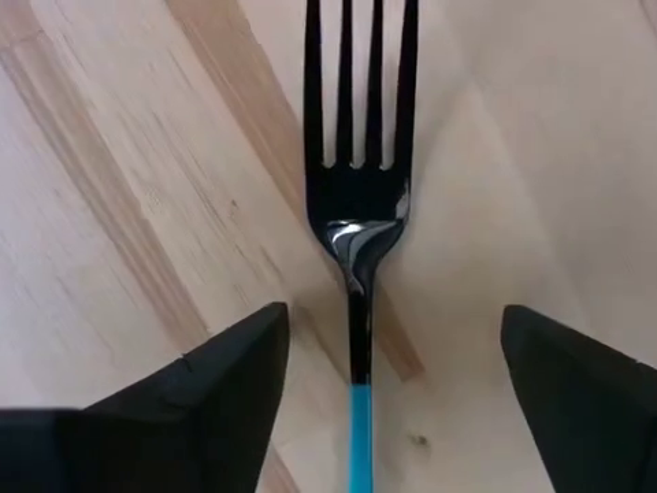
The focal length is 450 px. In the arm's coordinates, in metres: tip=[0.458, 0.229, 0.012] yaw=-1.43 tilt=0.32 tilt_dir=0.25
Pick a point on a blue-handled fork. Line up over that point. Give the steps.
Blue-handled fork: at (359, 260)
Going straight down, the gripper lands at: (403, 323)
Offset right in the picture ≈ -0.012 m
Offset up in the picture ≈ 0.017 m
Picture right, in the arm's axes = (cos(yaw), sin(yaw)) = (cos(-1.43), sin(-1.43)) = (0.140, -0.990)
Picture up, in the arm's axes = (-sin(yaw), cos(yaw)) = (0.990, 0.140)
Move = offset right × picture right + offset up × picture up = -0.012 × (0.140, -0.990) + 0.017 × (0.990, 0.140) = (0.015, 0.014) m
Goal = tip + move = (0.458, 0.229) + (0.015, 0.014) = (0.473, 0.243) m
Length of the move = √(0.015² + 0.014²) = 0.021 m
Already lined up (within 0.02 m)? 0.021 ≥ 0.02, so no
